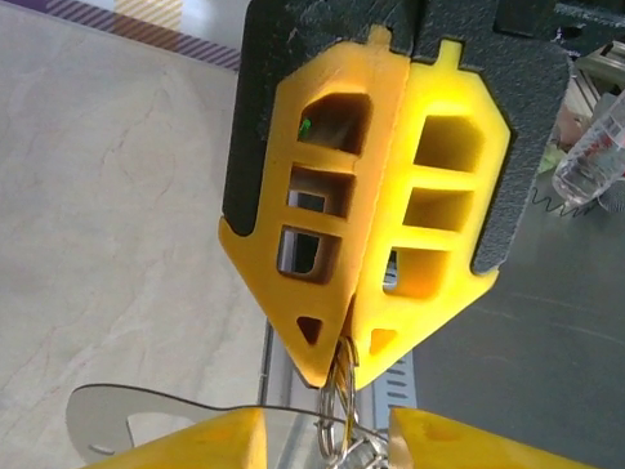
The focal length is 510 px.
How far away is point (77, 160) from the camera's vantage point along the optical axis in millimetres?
492

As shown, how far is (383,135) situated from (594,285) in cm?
62.9

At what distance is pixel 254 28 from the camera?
75 millimetres

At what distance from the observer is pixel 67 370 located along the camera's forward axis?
1.197ft

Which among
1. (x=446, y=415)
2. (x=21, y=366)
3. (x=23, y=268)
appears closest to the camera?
(x=21, y=366)

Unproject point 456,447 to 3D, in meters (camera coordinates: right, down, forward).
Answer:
(0.021, 0.032, 0.073)

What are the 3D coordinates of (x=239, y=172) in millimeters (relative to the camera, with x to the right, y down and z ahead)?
(-12, -10, 82)

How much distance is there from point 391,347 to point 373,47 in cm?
5.3

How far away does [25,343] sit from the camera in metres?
0.37

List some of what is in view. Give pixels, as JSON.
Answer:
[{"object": "keyring", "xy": [347, 379]}]

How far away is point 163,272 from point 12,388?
141mm

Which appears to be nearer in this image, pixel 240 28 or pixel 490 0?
pixel 490 0

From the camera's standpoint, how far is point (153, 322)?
0.41 meters

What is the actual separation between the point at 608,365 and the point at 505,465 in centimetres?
55.4

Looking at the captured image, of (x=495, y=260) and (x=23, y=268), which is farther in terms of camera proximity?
(x=23, y=268)

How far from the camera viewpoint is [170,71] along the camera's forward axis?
626 mm

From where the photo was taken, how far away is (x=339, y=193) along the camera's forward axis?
8.7 centimetres

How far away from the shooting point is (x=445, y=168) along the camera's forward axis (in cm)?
9.0
